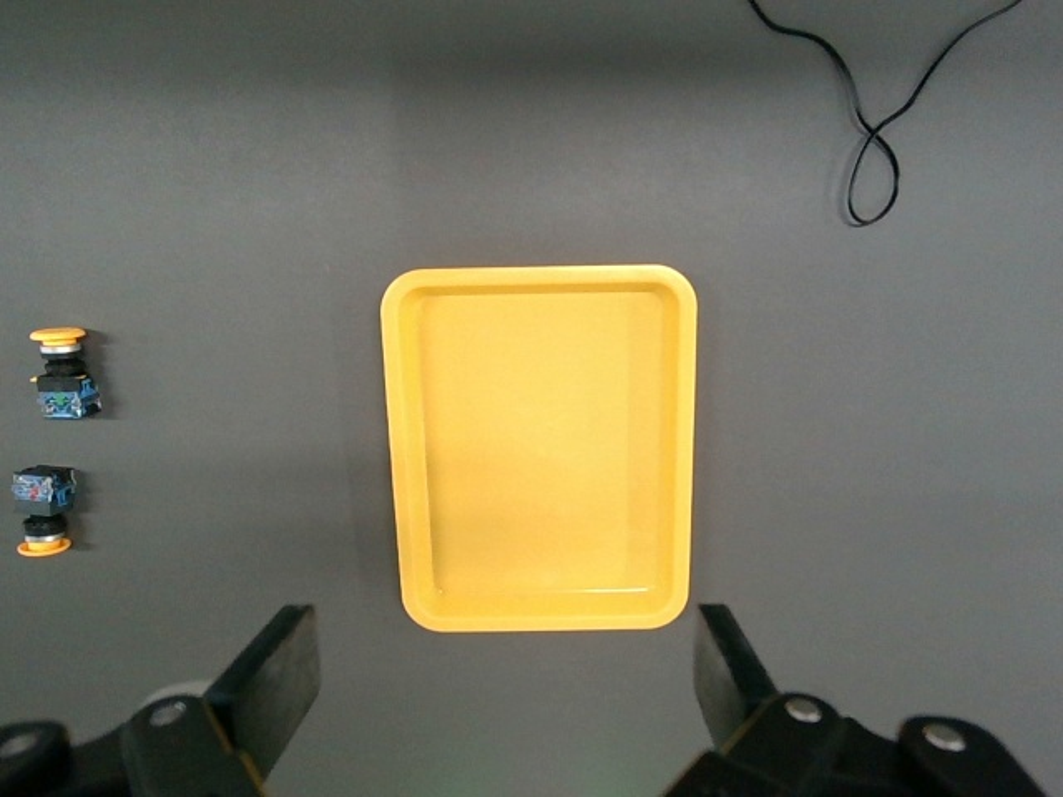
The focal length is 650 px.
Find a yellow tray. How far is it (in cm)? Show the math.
Location: (540, 381)
Edges: (538, 268), (538, 628)
Apparent size = 628 - 268 = 360 px
Real size ≈ 33.2 cm
Depth = focal length · real size / apparent size = 650 · 33.2 / 360 = 59.9 cm
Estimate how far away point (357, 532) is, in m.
0.614
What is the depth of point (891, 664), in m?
0.633
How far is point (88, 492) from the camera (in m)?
0.612
